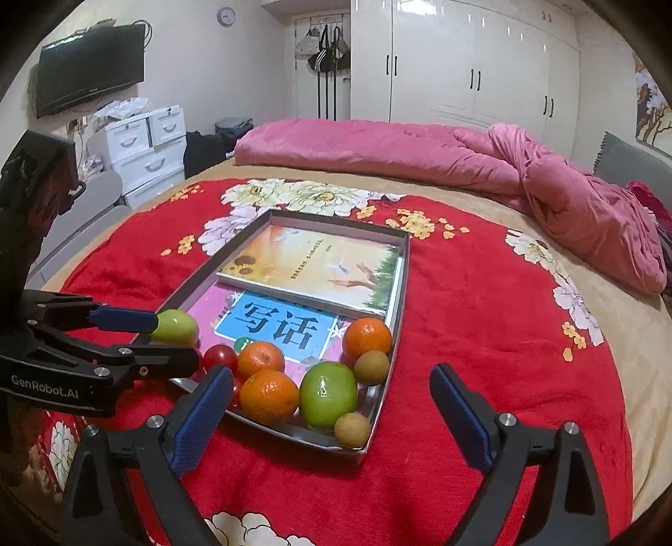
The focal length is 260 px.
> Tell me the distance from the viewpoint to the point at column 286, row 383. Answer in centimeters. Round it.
Maybe 16 cm.
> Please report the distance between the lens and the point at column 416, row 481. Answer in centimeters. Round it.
14 cm or so.
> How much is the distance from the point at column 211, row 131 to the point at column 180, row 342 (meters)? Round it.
Looks like 2.39 m.
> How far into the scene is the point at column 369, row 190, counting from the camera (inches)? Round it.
It's 22 in away.
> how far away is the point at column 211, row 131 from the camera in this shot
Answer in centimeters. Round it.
Looks like 179 cm.
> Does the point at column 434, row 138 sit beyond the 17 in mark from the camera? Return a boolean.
True
